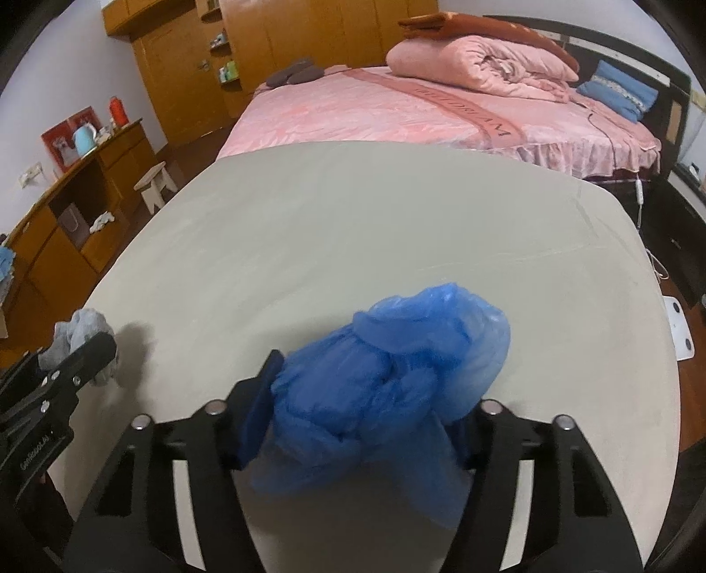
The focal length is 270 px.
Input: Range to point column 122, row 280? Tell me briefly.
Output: Looks like 20.3 cm.
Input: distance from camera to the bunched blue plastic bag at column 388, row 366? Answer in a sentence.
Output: The camera is 8.4 cm from the bunched blue plastic bag at column 388, row 366.
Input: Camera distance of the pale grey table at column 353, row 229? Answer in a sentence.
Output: Its depth is about 18.7 cm.
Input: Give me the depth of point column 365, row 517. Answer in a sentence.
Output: I'd estimate 8.1 cm.
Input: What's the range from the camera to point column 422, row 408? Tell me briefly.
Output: About 7.6 cm.
